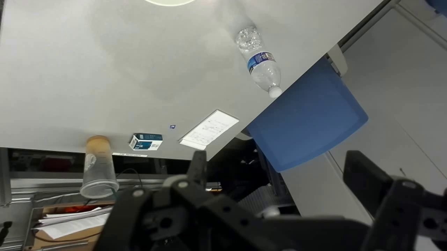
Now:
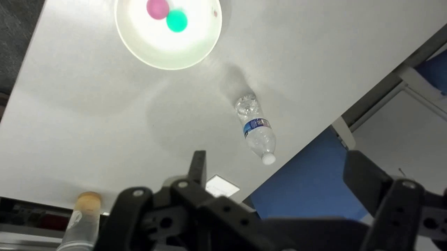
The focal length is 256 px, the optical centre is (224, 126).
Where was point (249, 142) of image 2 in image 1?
[255, 77]
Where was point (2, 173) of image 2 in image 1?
[7, 126]
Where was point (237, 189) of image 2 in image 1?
[237, 120]
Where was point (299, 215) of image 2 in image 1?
[293, 139]
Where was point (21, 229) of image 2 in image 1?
[36, 175]
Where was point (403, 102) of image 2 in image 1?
[391, 21]
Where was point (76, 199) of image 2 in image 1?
[86, 143]
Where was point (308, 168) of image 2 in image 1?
[301, 96]
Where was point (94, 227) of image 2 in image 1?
[109, 166]
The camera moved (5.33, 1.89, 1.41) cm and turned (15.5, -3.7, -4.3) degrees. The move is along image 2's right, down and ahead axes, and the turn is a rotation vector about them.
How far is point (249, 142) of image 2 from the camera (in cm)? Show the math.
Match in image 1: (255, 77)
Lens distortion: small
Without the rotation = (255, 77) rotated by (-15.5, 3.7, 4.3) degrees = (272, 150)
Parallax in x = 272 − 249 = 23 px
Pixels from centre = 272 − 224 = 48 px
Depth = (focal length × move right − pixels from centre × move ahead) / parallax = (256 × 5.33 − 48 × 1.41) / 23 = (1364.48 − 67.68) / 23 = 1296.8 / 23 = 56.4 cm
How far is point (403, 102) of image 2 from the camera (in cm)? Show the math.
Match in image 1: (391, 21)
Lens distortion: small
Without the rotation = (391, 21) rotated by (-15.5, 3.7, 4.3) degrees = (409, 105)
Parallax in x = 409 − 403 = 6 px, too small to triangulate
Estimated depth ≈ 188.6 cm
